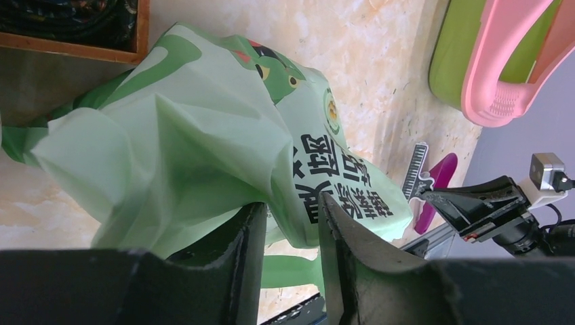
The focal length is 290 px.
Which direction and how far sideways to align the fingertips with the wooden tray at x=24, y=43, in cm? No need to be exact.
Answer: left by 14
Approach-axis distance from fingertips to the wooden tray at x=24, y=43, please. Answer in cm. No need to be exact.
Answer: 6
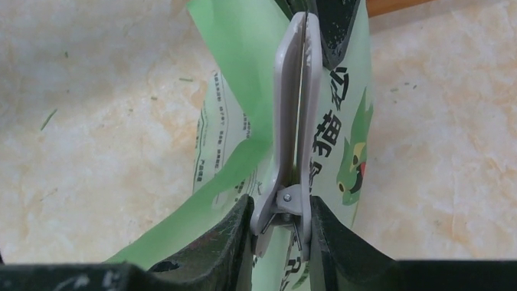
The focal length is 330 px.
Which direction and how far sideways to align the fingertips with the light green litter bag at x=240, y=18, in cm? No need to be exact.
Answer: left by 3
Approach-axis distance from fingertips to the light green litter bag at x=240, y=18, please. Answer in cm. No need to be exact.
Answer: 13
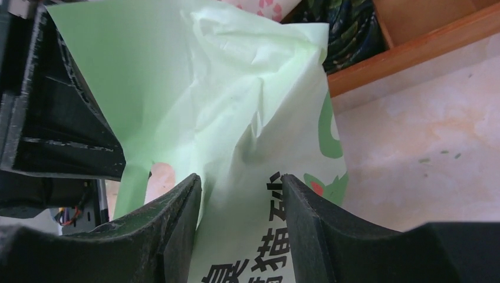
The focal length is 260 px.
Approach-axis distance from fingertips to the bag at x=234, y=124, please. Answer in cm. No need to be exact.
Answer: 2
